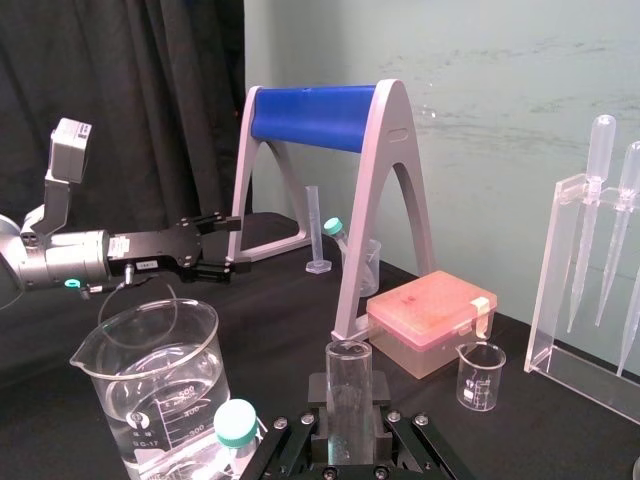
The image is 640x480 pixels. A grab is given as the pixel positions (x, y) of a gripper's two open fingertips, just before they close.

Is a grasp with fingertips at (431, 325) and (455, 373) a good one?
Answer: No

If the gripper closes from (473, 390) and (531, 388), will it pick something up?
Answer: No

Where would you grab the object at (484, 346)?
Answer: [[444, 372], [514, 387]]

